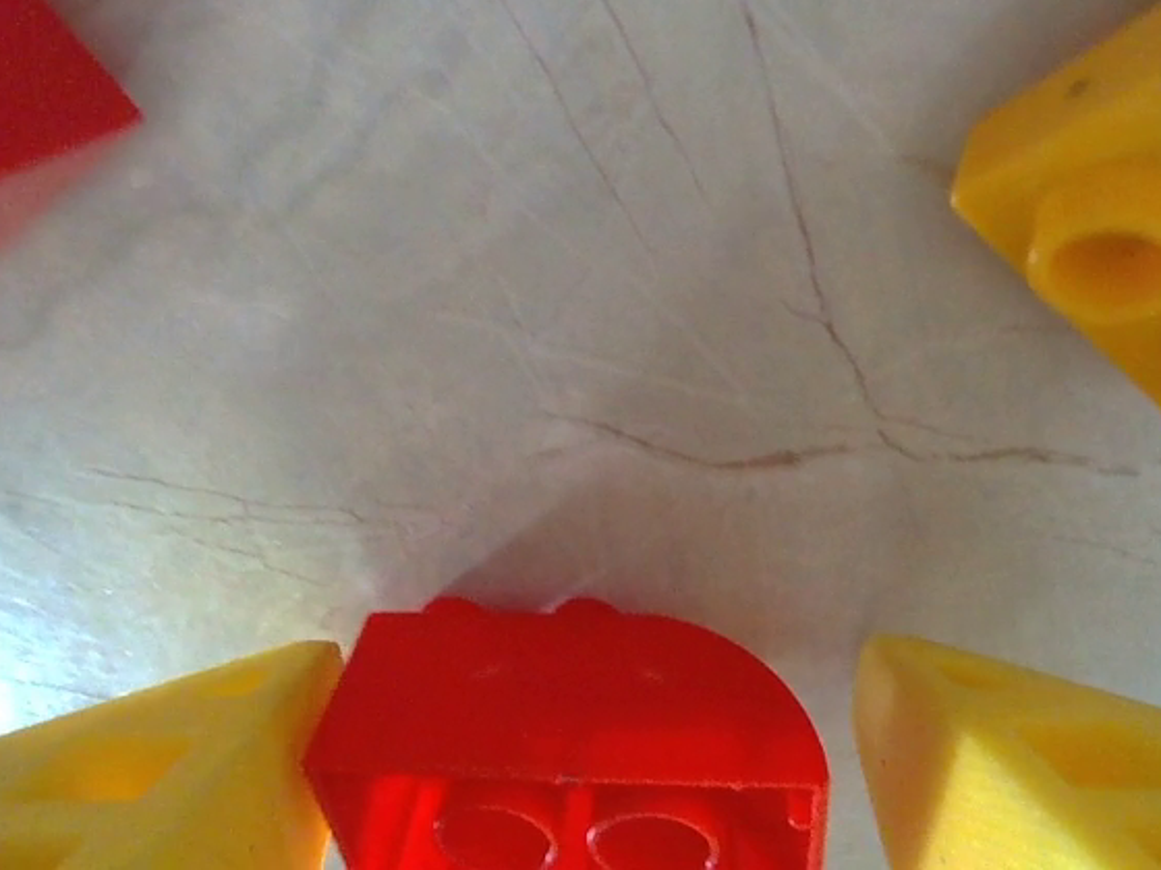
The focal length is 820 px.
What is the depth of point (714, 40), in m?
0.06
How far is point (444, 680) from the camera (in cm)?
8.2
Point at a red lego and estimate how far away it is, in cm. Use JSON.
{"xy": [583, 736], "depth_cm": 7.5}
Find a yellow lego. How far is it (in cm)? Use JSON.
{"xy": [1108, 181], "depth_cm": 5.2}
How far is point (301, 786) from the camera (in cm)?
7.9
